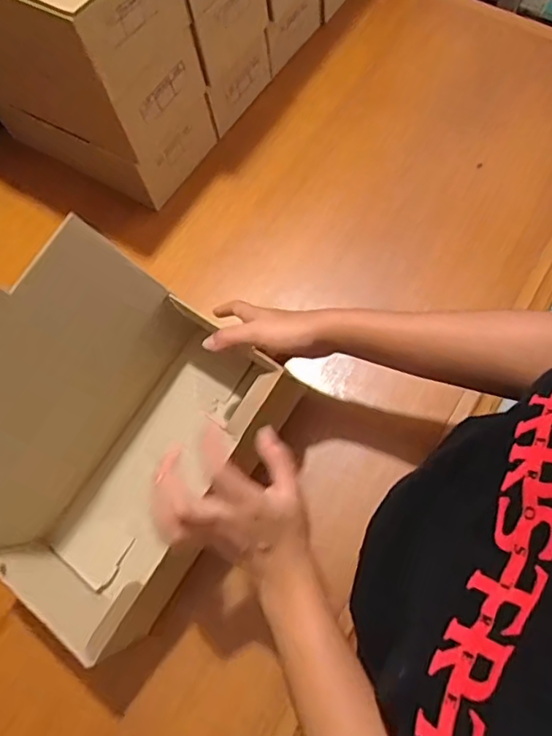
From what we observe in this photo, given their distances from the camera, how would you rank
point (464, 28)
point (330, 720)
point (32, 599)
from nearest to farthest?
1. point (330, 720)
2. point (32, 599)
3. point (464, 28)

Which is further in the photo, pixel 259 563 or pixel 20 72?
pixel 20 72

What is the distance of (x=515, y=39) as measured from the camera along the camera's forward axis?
0.745 m

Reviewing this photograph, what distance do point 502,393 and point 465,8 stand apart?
668 mm

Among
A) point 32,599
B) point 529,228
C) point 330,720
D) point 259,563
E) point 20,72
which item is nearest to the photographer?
point 330,720

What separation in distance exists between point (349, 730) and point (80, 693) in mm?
291

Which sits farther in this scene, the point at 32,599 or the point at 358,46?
the point at 358,46

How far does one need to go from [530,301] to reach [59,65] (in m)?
0.549

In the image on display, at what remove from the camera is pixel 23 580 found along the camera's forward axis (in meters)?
0.515

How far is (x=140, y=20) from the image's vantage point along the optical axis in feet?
1.702

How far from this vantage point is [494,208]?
0.695 meters

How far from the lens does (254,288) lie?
0.698m

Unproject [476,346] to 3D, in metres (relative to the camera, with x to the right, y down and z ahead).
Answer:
(0.157, -0.018, 0.435)

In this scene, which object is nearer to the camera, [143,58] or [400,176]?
[143,58]

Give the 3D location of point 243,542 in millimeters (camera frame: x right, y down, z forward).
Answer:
(-22, 121, 430)

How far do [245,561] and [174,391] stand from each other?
0.260m

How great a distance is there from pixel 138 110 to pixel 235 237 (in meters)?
0.198

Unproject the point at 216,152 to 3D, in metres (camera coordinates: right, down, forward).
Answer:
(-0.083, -0.303, 0.764)

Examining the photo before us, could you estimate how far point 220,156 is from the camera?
76.3 cm

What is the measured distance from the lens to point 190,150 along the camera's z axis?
0.715m

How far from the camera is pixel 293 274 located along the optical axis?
0.701 m

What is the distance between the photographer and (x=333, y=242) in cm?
71.1

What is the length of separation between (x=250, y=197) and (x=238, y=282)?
128 mm
